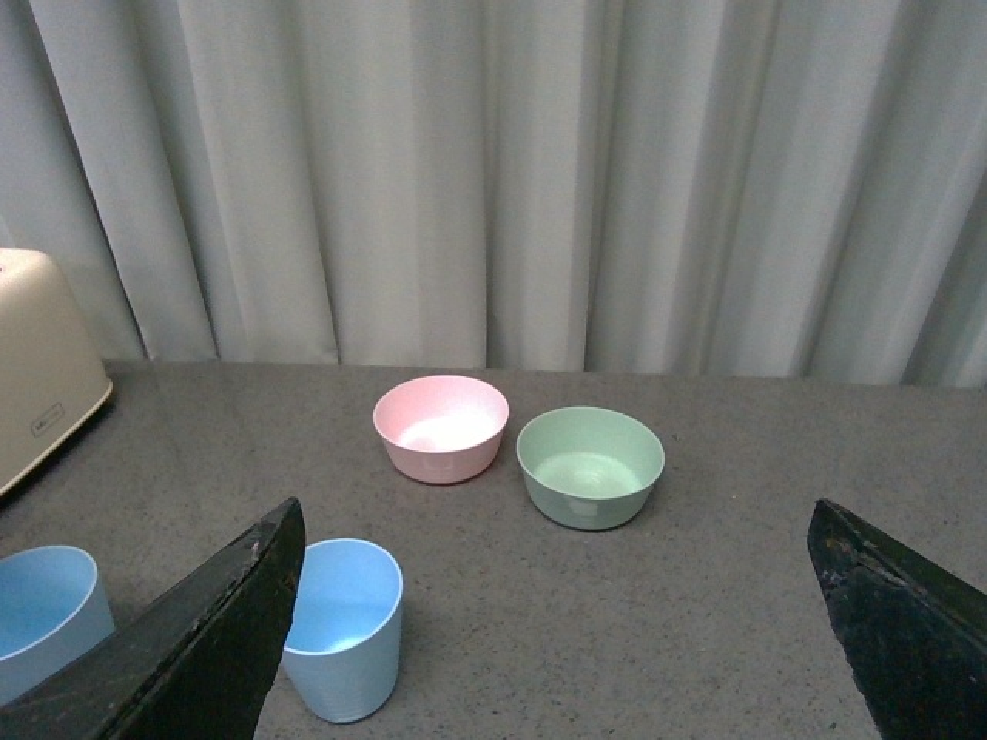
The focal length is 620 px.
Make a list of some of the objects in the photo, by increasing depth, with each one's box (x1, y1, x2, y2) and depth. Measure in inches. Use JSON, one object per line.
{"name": "light blue cup", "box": [282, 538, 403, 723], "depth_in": 11.8}
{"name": "light blue cup", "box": [0, 546, 114, 706], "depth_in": 14.2}
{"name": "light green cup", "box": [517, 407, 665, 530], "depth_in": 21.3}
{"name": "cream toaster", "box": [0, 248, 111, 495], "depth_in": 21.5}

